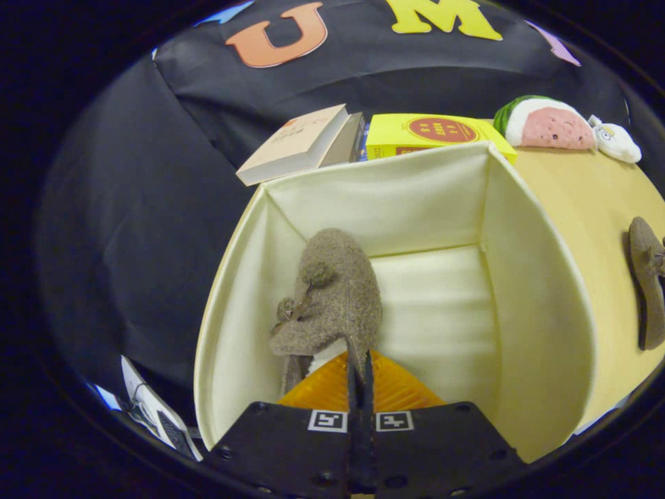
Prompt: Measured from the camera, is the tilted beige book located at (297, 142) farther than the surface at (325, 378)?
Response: yes

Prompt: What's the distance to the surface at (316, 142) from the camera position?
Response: 0.328 m

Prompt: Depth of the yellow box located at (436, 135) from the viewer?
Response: 0.309 m

